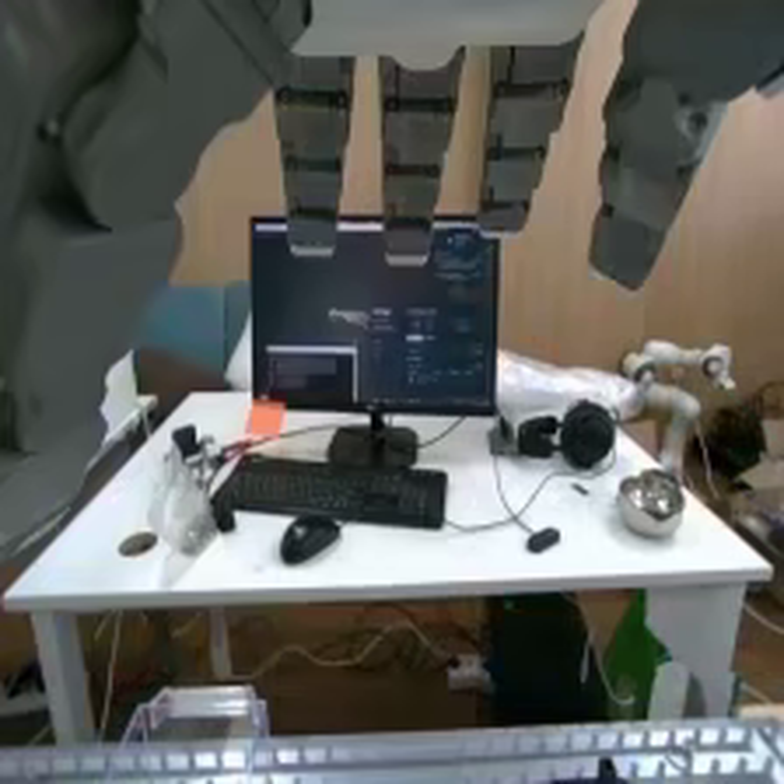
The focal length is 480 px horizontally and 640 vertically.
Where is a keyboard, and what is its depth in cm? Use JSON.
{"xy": [386, 495], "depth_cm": 92.7}
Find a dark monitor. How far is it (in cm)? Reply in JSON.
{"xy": [348, 330], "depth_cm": 105.9}
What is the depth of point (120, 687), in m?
1.535
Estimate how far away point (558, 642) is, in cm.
101.2
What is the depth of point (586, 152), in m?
2.571
